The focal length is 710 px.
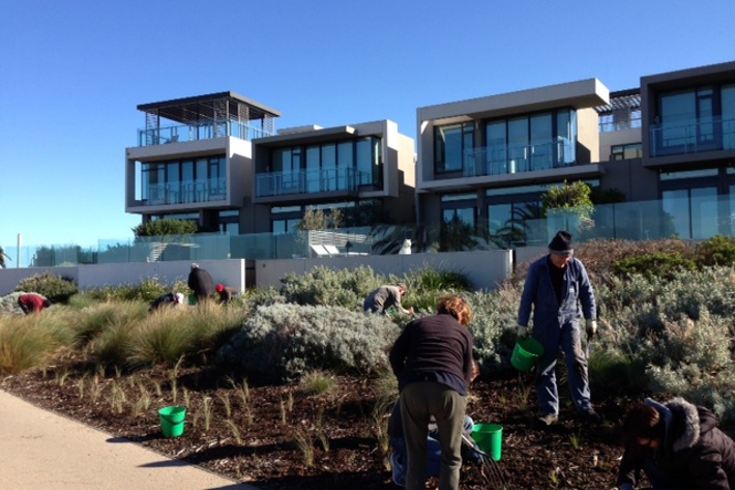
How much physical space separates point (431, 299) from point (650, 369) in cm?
663

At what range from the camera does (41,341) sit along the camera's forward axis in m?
11.4

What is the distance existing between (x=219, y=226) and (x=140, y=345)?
25.5m

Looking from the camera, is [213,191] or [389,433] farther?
[213,191]

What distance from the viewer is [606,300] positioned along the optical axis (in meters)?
9.42

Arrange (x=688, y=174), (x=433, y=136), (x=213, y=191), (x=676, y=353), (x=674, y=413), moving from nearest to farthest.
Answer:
1. (x=674, y=413)
2. (x=676, y=353)
3. (x=688, y=174)
4. (x=433, y=136)
5. (x=213, y=191)

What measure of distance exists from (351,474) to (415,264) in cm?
1263

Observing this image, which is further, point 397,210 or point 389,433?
point 397,210

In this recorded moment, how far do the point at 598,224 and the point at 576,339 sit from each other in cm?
1170

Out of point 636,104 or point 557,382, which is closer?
point 557,382

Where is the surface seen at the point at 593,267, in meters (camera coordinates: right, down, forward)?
(3.91, 0.39, 12.26)

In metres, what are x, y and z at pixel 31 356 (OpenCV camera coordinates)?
(-5.25, 1.75, 11.09)

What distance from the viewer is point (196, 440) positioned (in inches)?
267

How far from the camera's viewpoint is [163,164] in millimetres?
37000

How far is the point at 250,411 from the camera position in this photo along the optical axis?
7.36 meters

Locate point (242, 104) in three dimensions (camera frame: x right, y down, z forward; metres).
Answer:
(-6.34, -7.16, 36.06)

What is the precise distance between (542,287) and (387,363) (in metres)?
2.30

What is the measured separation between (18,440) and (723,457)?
650 cm

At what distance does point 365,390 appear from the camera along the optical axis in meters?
7.71

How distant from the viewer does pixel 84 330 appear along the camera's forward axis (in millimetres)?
12812

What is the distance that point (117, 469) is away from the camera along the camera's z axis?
20.1 feet

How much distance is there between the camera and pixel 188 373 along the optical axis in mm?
9484

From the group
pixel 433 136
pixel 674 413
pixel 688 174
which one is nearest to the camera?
pixel 674 413
